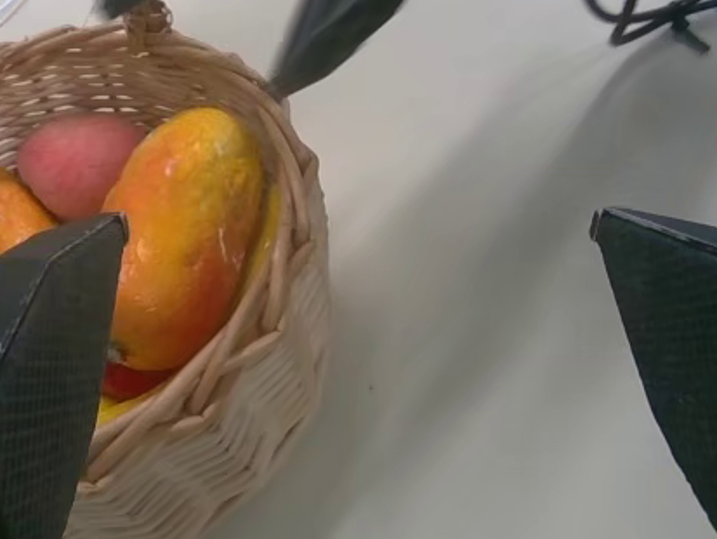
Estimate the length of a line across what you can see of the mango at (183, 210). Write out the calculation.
Actual span ≈ 10.0 cm
Edges: (132, 367), (216, 109)
Span in pixels = √((216 − 132)² + (367 − 109)²) = 271 px
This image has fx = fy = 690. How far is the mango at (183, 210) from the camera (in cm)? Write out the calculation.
Distance = focal length × actual span ÷ span in pixels = 690 × 10.0 ÷ 271 = 25.5 cm
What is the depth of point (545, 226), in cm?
30.7
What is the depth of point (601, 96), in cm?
35.2
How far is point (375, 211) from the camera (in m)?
0.327
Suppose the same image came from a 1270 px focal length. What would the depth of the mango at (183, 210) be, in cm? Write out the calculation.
Distance = focal length × actual span ÷ span in pixels = 1270 × 10.0 ÷ 271 = 46.9 cm
